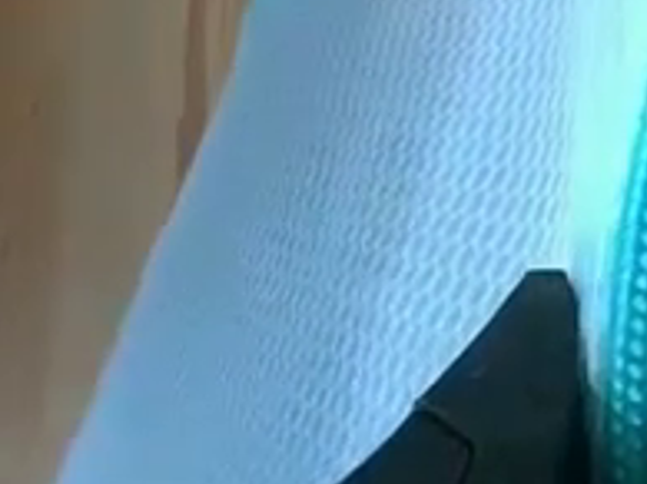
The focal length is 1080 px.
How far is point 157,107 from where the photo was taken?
325mm

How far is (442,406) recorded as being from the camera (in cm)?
7.6

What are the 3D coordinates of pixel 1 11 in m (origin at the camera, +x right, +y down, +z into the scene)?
(-0.102, -0.075, 0.358)

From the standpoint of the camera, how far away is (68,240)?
320 millimetres

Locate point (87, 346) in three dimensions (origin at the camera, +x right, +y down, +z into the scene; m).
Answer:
(-0.062, 0.028, 0.307)

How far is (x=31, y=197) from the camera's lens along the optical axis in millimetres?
330

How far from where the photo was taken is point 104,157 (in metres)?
0.326

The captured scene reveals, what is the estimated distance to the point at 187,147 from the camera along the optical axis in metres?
0.316

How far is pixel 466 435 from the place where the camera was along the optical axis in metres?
0.072

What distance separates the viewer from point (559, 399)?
77mm

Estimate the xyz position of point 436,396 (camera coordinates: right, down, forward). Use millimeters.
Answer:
(8, 11, 78)

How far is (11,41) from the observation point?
0.352m
